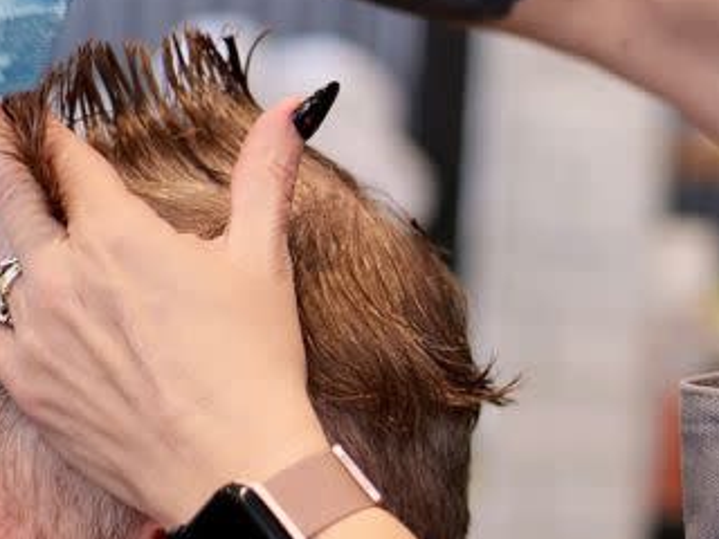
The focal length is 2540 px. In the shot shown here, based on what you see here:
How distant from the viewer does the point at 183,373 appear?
3.84 ft

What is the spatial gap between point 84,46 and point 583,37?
37cm

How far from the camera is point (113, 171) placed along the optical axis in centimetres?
128

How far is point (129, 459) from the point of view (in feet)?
3.92

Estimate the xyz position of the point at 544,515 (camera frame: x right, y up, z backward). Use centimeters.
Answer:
(26, -35, -357)

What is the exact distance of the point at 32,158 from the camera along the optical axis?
131 centimetres

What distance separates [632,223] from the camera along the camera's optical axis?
354 centimetres

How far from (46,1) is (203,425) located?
227 millimetres

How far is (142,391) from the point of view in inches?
46.5

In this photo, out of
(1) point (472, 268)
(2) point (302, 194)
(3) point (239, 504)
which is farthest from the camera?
(1) point (472, 268)

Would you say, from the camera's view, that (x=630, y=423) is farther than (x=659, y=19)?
Yes

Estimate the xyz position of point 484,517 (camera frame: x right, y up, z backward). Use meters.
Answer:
(0.18, -0.35, -3.59)

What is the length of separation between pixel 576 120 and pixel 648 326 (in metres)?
0.31

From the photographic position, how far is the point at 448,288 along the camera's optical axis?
1.49 meters

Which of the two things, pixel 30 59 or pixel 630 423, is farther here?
pixel 630 423

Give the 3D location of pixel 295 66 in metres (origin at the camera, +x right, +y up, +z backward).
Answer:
(-0.09, 0.28, -3.49)

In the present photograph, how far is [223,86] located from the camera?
1.51 m

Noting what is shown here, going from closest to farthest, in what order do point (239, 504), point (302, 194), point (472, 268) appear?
point (239, 504) → point (302, 194) → point (472, 268)

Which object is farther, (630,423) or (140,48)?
(630,423)

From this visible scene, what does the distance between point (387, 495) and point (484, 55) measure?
7.06 feet

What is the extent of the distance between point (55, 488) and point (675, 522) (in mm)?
2412

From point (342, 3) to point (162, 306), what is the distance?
94.0 inches

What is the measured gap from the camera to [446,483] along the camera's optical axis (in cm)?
147
